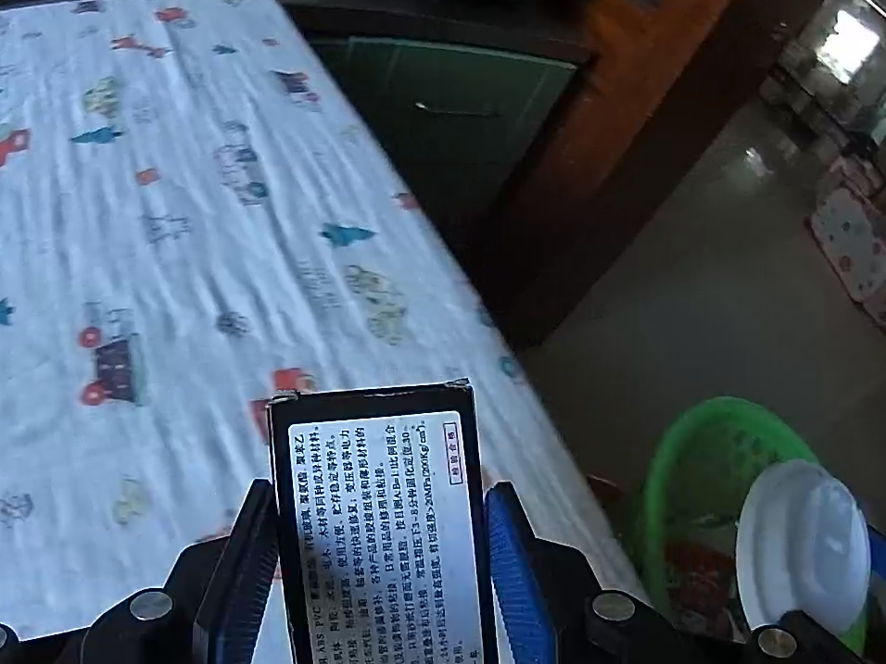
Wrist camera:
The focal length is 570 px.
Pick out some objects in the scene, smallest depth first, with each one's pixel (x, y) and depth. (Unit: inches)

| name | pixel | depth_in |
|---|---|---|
| white plastic lid | [803, 543] | 6.4 |
| green cabinet | [454, 121] | 29.8 |

